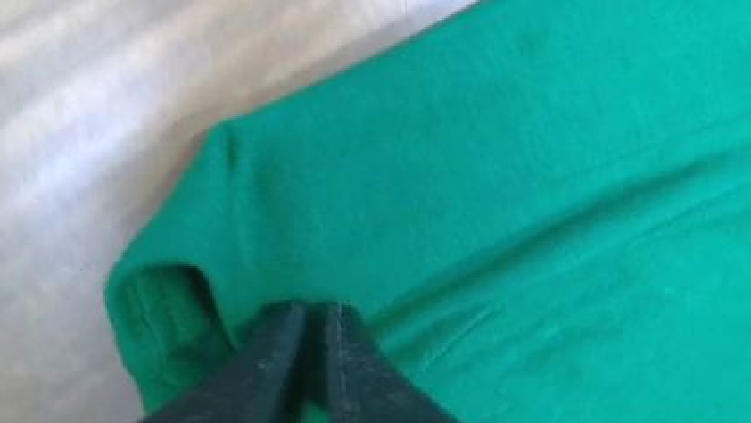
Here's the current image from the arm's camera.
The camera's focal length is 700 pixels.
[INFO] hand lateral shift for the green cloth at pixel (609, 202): Right by 6 centimetres.
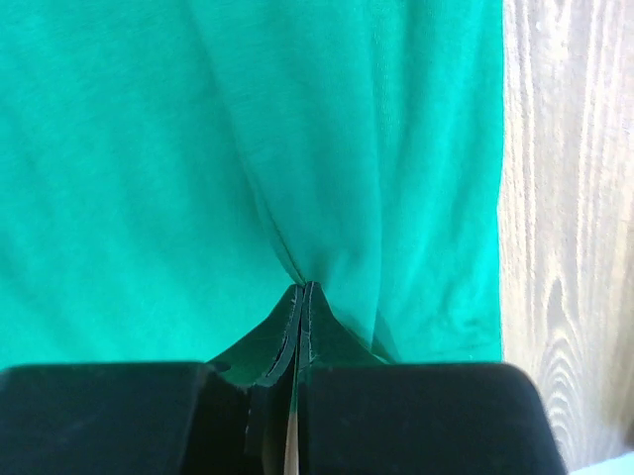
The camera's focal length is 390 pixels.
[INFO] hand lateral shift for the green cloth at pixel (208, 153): Left by 4 centimetres.
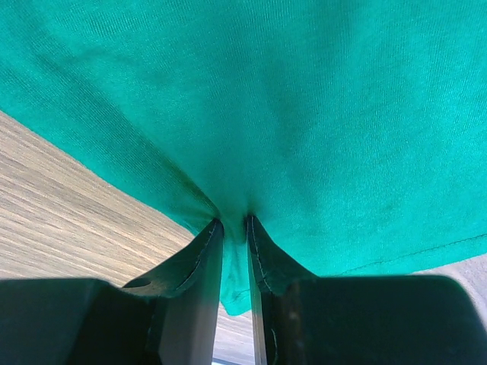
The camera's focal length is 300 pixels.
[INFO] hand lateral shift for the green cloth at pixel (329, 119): Right by 4 centimetres.
